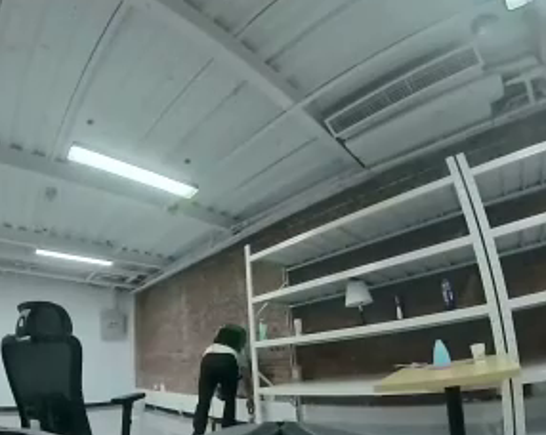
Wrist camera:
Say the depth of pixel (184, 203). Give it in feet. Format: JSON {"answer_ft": 11.8}
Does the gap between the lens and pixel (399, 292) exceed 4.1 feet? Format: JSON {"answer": true}
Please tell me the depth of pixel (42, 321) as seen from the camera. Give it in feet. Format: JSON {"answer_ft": 3.2}
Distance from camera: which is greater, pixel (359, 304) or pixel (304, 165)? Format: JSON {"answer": "pixel (304, 165)"}
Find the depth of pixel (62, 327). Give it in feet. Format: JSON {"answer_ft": 3.3}
